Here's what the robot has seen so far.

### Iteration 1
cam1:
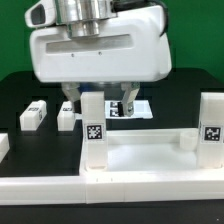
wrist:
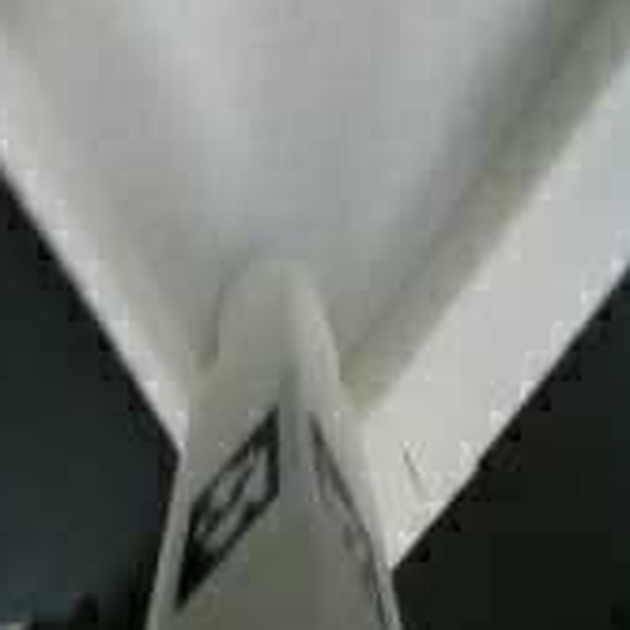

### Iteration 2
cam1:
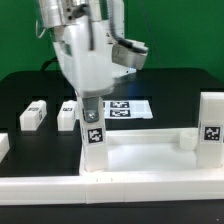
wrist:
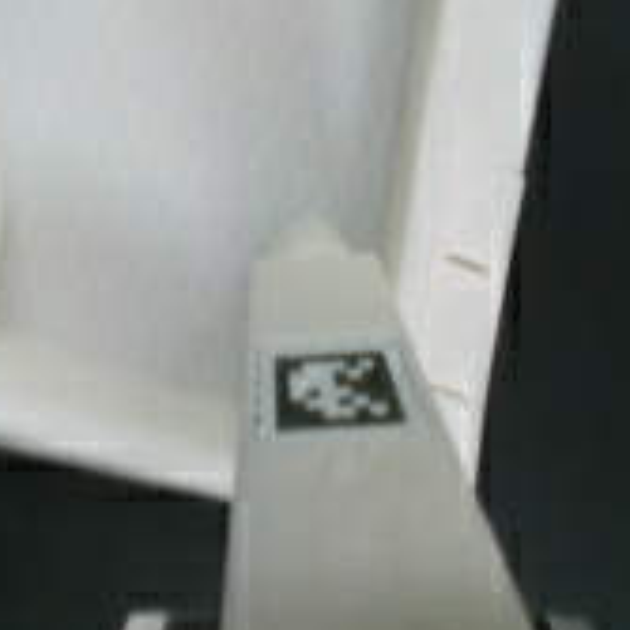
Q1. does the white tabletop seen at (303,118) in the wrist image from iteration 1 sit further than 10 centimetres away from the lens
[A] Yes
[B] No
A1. [A]

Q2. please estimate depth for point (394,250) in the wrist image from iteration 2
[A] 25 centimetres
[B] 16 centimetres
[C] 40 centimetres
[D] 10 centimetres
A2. [B]

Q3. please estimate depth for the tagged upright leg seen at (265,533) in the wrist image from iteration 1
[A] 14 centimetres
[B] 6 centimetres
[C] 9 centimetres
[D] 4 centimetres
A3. [C]

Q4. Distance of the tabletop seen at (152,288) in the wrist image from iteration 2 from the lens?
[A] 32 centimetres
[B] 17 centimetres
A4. [B]

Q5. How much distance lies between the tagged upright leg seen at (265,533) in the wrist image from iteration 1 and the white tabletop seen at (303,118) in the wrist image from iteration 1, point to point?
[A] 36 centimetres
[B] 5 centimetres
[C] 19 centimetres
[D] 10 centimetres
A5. [D]

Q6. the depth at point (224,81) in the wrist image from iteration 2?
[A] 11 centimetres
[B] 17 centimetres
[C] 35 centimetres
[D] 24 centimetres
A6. [B]

